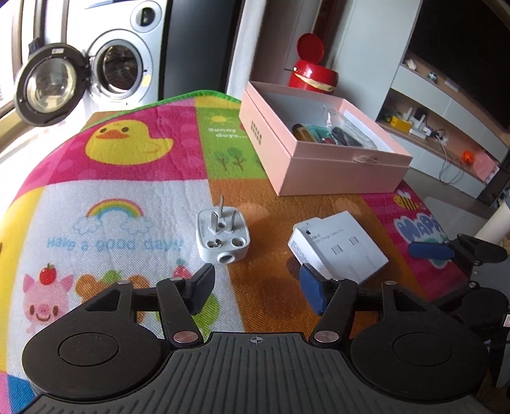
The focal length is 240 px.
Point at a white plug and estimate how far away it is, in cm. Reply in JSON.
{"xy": [222, 237], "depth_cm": 17.9}
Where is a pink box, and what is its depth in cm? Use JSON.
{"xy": [319, 150], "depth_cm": 22.8}
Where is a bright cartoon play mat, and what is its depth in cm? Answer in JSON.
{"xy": [134, 178], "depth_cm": 22.8}
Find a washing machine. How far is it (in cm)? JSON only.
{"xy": [118, 64], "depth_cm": 113.9}
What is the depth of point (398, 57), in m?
1.175
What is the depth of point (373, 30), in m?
1.092
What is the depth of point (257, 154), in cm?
30.8
